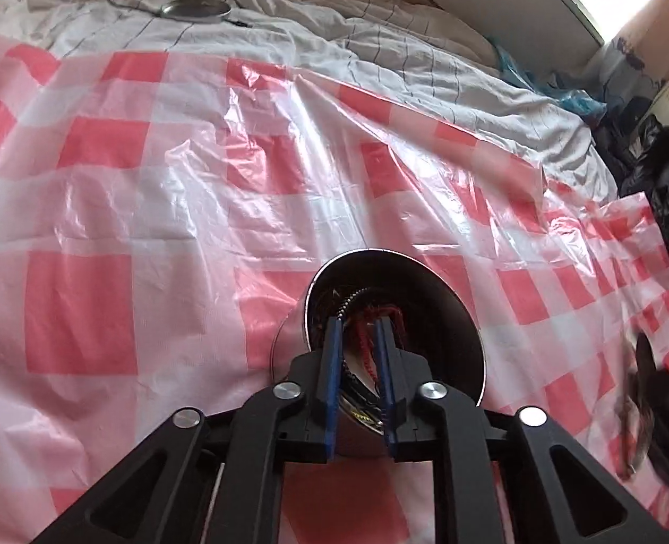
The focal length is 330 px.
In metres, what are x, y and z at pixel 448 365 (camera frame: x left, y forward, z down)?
(-0.061, 0.165, 0.051)

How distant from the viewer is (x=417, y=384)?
0.284ft

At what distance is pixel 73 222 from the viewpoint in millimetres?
130

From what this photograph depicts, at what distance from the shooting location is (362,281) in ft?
0.550

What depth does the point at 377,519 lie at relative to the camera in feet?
0.437

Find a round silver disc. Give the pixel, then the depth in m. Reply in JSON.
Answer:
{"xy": [196, 9], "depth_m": 0.321}

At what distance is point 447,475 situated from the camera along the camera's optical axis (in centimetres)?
5.2

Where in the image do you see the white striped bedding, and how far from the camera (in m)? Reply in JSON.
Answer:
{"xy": [409, 58], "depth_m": 0.504}

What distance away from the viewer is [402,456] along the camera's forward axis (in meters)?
0.069

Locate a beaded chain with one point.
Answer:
(350, 299)

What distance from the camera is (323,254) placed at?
0.207m

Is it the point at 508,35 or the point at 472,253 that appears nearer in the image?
the point at 472,253

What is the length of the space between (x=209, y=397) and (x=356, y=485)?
3.32 inches

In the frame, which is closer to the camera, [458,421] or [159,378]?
[458,421]

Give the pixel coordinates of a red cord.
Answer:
[364, 324]

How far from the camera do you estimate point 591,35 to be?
2.603 feet

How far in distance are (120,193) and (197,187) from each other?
0.048m

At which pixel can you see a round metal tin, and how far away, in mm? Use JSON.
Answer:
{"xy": [454, 324], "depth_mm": 168}

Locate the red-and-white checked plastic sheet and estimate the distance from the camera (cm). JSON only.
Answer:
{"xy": [143, 217], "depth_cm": 15.4}

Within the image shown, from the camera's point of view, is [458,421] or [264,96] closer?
[458,421]

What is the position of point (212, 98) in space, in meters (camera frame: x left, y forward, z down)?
(0.101, 0.224, -0.137)

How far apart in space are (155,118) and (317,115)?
14.0cm

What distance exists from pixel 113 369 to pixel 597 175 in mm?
1075
